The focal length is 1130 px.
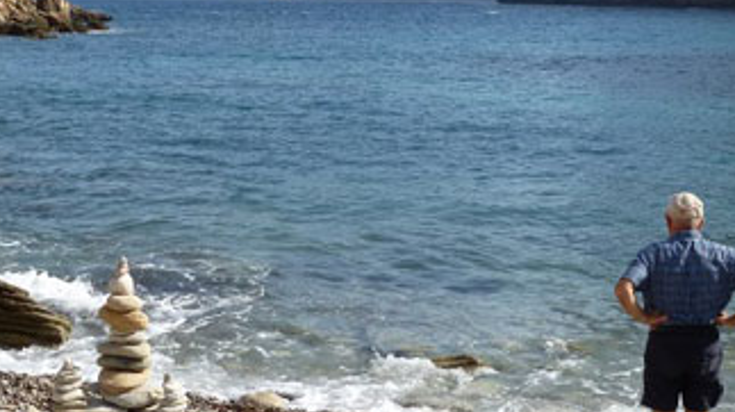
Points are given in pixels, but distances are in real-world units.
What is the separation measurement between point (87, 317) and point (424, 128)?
2156 cm

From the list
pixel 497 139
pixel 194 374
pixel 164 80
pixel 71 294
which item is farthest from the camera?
pixel 164 80

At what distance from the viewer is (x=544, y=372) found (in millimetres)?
12995

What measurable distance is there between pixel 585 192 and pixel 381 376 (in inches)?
485

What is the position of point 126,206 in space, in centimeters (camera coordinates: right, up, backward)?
(-474, 0, -2211)

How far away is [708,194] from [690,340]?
16.1 m

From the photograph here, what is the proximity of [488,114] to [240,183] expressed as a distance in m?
16.3

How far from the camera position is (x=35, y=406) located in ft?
34.6

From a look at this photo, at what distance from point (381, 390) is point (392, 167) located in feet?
50.4

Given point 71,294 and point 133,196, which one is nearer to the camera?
point 71,294

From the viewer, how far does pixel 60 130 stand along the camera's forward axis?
32.7 metres

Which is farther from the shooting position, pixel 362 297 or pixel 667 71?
pixel 667 71

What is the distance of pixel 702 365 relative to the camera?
27.2ft

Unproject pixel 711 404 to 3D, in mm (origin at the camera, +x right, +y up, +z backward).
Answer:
(2477, -1422, -8370)

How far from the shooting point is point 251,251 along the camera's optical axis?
18.5m

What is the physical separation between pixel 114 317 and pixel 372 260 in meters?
10.2

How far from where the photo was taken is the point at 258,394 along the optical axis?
11.7m

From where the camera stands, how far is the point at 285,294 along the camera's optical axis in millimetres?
16031

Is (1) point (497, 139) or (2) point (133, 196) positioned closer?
(2) point (133, 196)

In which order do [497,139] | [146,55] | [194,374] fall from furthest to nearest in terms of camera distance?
[146,55]
[497,139]
[194,374]

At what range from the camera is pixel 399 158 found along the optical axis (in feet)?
95.1

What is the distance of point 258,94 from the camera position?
4592 centimetres

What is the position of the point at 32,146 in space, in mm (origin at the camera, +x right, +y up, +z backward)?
(-8852, 1564, -29587)
